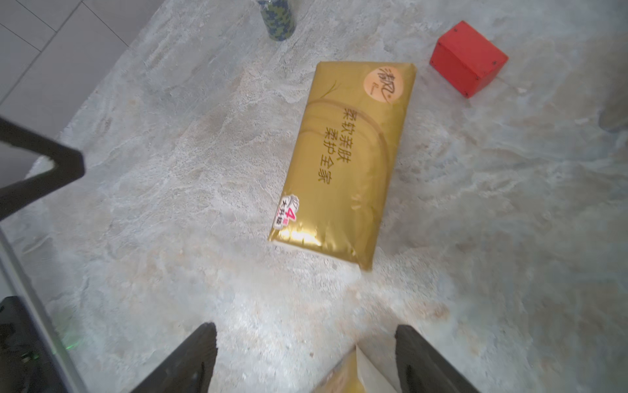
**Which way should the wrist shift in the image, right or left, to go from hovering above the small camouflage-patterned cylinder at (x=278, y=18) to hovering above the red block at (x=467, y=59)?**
right

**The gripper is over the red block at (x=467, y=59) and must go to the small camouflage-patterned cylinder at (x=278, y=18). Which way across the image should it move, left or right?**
left

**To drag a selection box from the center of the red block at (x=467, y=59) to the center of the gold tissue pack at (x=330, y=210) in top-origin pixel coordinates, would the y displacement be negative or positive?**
positive

